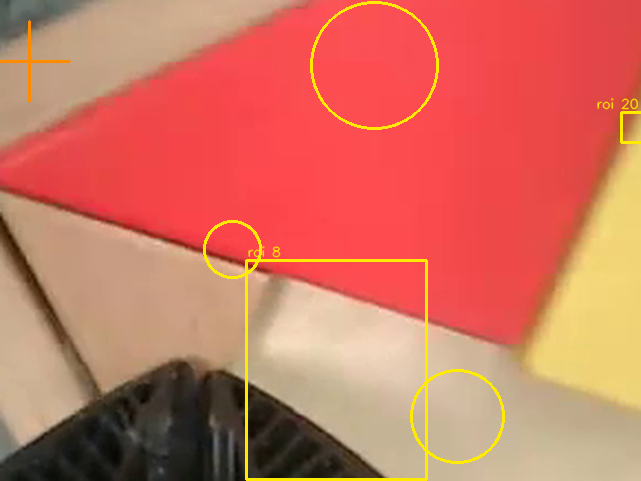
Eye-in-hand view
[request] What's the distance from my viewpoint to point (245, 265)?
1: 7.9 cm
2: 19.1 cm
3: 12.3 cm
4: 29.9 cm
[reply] 3
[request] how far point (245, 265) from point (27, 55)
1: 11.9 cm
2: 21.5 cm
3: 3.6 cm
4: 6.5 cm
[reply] 3
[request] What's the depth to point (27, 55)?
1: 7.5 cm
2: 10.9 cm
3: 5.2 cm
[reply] 2
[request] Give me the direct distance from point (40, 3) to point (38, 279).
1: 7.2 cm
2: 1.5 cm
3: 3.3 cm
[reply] 3
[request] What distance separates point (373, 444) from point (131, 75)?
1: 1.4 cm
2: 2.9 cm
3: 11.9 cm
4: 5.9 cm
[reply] 4
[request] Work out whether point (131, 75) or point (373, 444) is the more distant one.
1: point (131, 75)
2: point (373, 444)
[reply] 2
